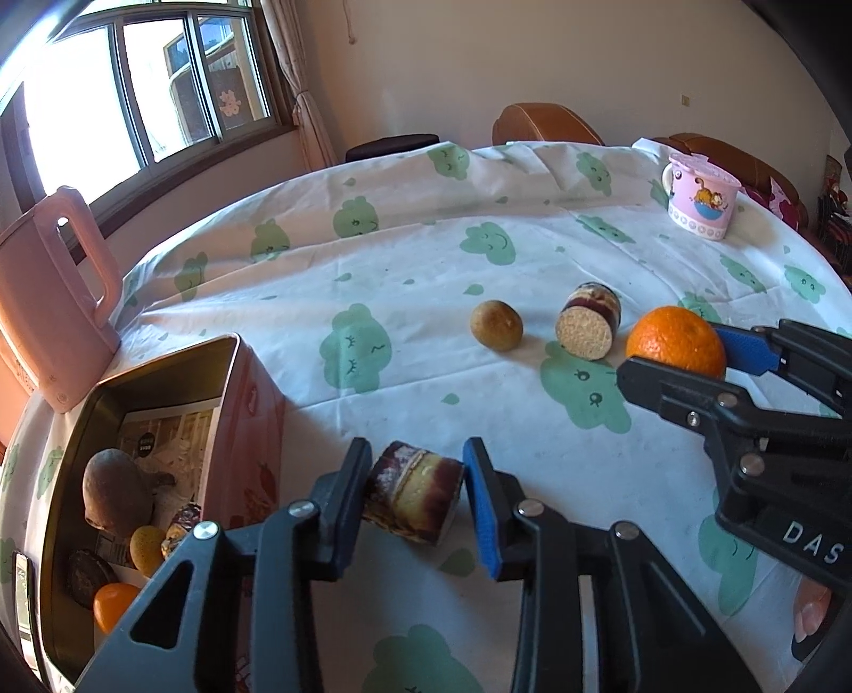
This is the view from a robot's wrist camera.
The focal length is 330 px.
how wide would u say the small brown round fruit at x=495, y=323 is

about 3.0 cm

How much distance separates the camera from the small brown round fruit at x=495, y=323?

about 16.3 cm

